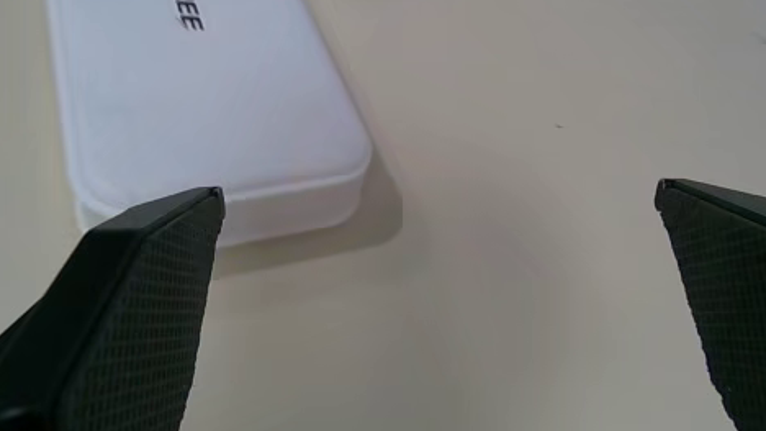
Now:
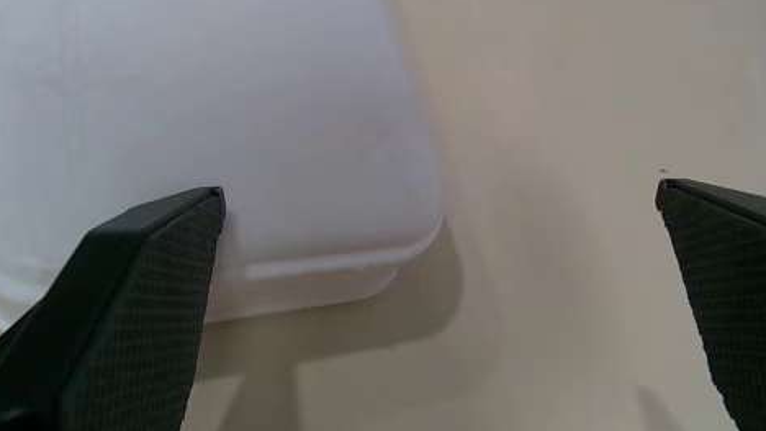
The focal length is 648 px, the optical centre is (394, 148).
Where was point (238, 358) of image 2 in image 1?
[256, 280]
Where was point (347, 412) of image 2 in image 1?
[330, 306]
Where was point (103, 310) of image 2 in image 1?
on the gripper
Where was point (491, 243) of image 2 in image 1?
[426, 196]
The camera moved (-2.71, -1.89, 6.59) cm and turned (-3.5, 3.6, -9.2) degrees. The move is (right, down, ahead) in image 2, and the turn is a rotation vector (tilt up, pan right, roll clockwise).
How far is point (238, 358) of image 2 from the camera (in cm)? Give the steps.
Same point in image 1: (256, 280)
Lens distortion: small
Without the rotation = (256, 280) rotated by (3.5, -3.6, 9.2) degrees = (198, 214)
Parallax in y = 214 - 358 = -144 px
Pixels from centre = 214 - 148 = 66 px
Depth = (focal length * move down - pixels from centre * move ahead) / parallax = (648 * (-1.89) - 66 * 6.59) / (-144) = (-1224.72 - 434.94) / (-144) = -1659.66 / (-144) = 11.5 cm
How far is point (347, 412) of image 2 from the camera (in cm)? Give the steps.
Same point in image 1: (330, 306)
Lens distortion: small
Without the rotation = (330, 306) rotated by (3.5, -3.6, 9.2) degrees = (268, 251)
Parallax in y = 251 - 412 = -161 px
Pixels from centre = 251 - 148 = 103 px
Depth = (focal length * move down - pixels from centre * move ahead) / parallax = (648 * (-1.89) - 103 * 6.59) / (-161) = (-1224.72 - 678.77) / (-161) = -1903.49 / (-161) = 11.8 cm
